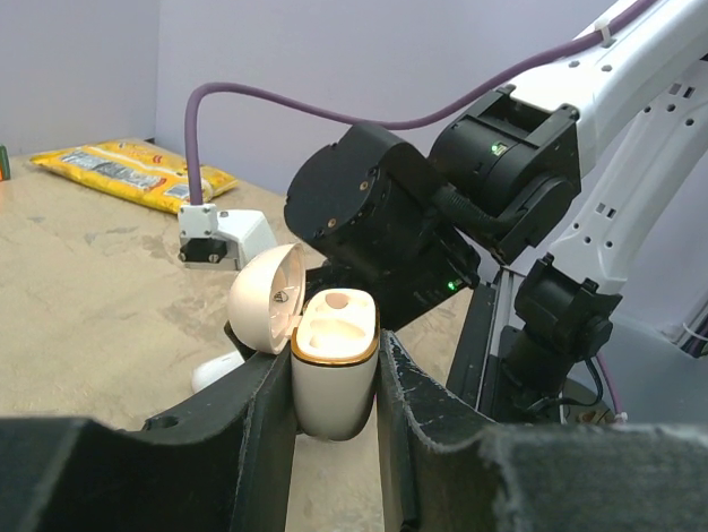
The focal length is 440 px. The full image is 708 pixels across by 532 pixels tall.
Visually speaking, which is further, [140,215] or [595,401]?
[140,215]

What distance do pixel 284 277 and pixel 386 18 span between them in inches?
26.38

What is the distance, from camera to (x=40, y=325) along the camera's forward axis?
39.6cm

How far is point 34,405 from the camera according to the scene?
12.92 inches

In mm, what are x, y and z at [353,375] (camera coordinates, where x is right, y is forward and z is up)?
(0, 108, -27)

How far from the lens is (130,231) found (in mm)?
568

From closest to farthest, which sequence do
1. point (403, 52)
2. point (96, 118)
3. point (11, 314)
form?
point (11, 314), point (403, 52), point (96, 118)

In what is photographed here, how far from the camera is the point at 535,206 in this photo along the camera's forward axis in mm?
227

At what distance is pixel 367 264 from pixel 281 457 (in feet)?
0.43

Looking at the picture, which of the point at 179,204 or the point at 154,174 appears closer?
the point at 179,204

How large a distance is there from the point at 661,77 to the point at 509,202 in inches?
5.74

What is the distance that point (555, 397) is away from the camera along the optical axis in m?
0.46

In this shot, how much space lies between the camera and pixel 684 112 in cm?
33.5

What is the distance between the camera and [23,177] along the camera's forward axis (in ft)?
2.02

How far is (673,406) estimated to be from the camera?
52.5cm

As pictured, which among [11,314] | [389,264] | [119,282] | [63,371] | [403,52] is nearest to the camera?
[389,264]

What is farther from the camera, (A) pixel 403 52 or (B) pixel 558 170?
(A) pixel 403 52

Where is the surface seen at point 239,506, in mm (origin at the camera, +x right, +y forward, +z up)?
(-17, 64, -35)

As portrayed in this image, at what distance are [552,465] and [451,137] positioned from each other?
0.820 feet

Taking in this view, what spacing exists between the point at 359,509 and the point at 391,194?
24.3 cm

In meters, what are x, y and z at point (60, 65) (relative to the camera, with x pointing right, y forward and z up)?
(-0.448, 0.679, 0.306)

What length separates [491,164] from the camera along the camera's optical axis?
9.30 inches

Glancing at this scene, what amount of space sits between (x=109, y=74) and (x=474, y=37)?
23.89 inches
